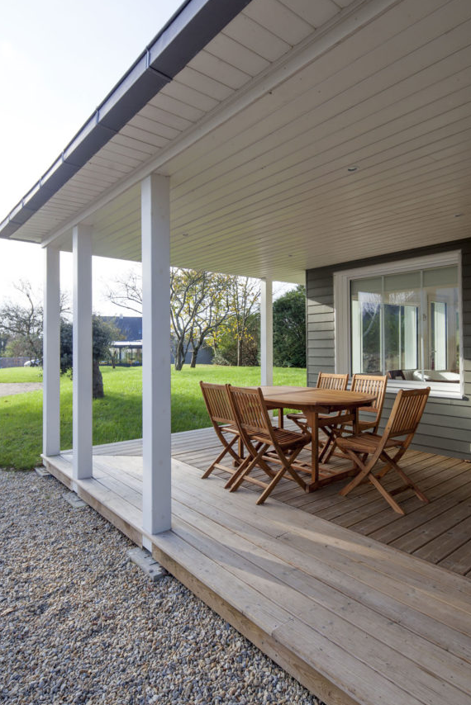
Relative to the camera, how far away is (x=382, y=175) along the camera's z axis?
2.85 m

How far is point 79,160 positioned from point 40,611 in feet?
8.74

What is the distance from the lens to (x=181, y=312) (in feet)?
47.0

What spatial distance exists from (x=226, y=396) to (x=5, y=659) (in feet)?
6.88

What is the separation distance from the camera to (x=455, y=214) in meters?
3.66

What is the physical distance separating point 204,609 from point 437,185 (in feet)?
10.6

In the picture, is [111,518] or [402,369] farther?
[402,369]

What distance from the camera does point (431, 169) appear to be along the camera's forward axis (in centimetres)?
273

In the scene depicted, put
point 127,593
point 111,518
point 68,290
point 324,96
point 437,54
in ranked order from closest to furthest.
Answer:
point 437,54, point 324,96, point 127,593, point 111,518, point 68,290

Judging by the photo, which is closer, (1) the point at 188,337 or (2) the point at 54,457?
(2) the point at 54,457

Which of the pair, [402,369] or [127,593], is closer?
[127,593]

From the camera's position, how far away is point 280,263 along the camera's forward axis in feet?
20.2

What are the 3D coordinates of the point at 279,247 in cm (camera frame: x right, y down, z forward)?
(56, -133, 506)

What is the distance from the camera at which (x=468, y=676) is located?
4.69 feet

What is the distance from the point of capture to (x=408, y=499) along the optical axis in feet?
10.7

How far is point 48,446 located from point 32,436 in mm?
2236

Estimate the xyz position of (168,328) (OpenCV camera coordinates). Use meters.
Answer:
(-0.44, -0.16, 2.66)

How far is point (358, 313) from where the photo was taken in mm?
6001

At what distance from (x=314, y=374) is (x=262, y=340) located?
51.2 inches

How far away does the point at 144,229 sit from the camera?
2.67m

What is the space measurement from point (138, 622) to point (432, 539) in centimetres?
180

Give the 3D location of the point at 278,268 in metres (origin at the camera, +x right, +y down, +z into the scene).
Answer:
(0.70, -1.38, 6.57)

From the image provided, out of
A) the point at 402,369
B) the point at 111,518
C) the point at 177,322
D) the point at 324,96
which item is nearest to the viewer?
the point at 324,96
